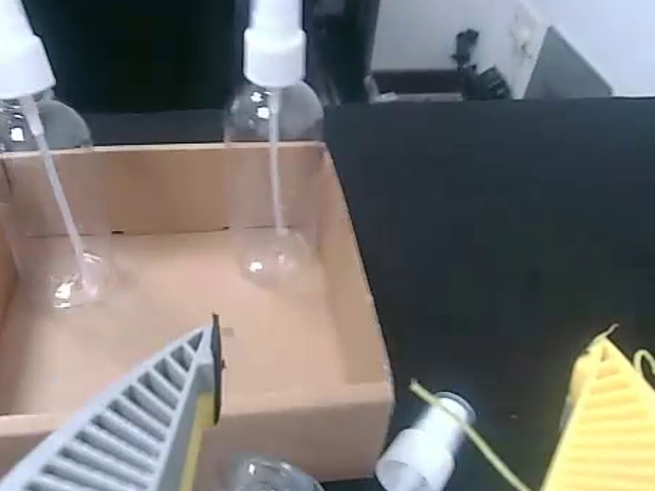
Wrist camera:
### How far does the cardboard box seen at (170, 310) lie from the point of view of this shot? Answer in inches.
around 12.4 inches

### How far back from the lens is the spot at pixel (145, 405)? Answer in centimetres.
around 10.3 centimetres

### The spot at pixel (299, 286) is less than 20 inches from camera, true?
yes

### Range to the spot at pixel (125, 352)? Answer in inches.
around 11.5 inches

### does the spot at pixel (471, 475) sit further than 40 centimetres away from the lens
no

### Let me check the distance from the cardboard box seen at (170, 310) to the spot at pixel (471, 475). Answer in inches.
around 6.1 inches

